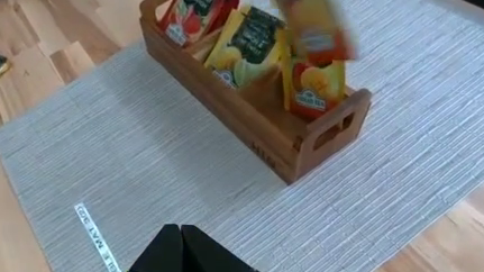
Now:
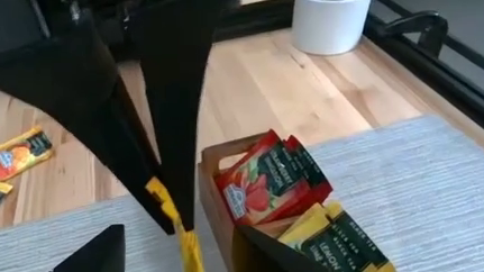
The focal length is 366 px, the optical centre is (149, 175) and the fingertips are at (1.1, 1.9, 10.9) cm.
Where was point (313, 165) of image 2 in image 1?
out of view
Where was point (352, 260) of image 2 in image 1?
[264, 33]
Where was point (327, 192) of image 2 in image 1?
out of view
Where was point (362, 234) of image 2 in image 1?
[267, 15]
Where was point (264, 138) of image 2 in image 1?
out of view
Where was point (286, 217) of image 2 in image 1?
[216, 28]
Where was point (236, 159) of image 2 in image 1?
[167, 5]
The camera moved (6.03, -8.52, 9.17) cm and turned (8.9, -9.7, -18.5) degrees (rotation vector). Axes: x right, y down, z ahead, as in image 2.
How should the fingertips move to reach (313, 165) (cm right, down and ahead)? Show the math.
Match in image 1: out of view, so can't triangulate
Depth ≈ 27.8 cm
Right of the camera = (x − centre x) × depth ÷ focal length = (313 − 149) × 27.8 ÷ 366 = 12.5 cm
Down from the camera = (y − centre y) × depth ÷ focal length = (165 − 175) × 27.8 ÷ 366 = -0.8 cm
Offset = (right, down, depth) − fingertips = (12.5, -0.8, 27.8) − (1.1, 1.9, 10.9) = (11.4, -2.7, 16.9) cm
Between the fingers? no
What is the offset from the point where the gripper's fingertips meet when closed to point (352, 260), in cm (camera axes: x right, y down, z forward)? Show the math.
Match in image 1: (264, 33)
Lens distortion: small
Without the rotation = (264, 33) rotated by (-8.9, 9.7, 18.5) degrees = (362, 141)
Parallax in y = 141 − 260 = -119 px
Pixels from centre = 141 − 175 = -34 px
Depth = (focal length × move down − pixels from centre × move ahead) ÷ parallax = (366 × (-8.52) − (-34) × 9.17) ÷ (-119) = (-3118.32 − (-311.78)) ÷ (-119) = -2806.54 ÷ (-119) = 23.6 cm
Right of the camera = (x − centre x) × depth ÷ focal length = (352 − 149) × 23.6 ÷ 366 = 13.1 cm
Down from the camera = (y − centre y) × depth ÷ focal length = (260 − 175) × 23.6 ÷ 366 = 5.5 cm
Offset = (right, down, depth) − fingertips = (13.1, 5.5, 23.6) − (1.1, 1.9, 10.9) = (12.0, 3.6, 12.7) cm
Between the fingers? no
